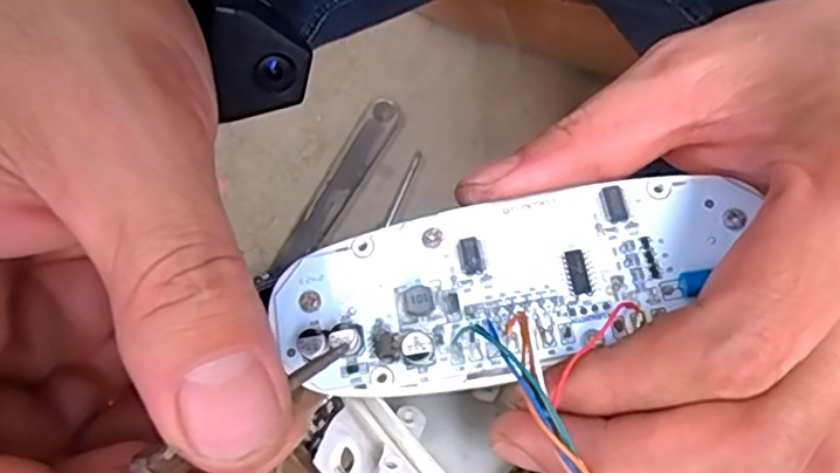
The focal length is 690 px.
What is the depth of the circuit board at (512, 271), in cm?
15.6
